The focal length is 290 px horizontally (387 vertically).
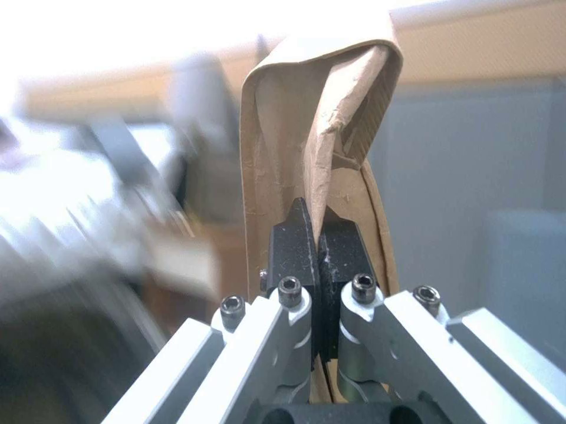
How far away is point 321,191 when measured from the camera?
0.125 meters

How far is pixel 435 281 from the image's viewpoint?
910 mm

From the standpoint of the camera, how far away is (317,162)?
0.409 feet
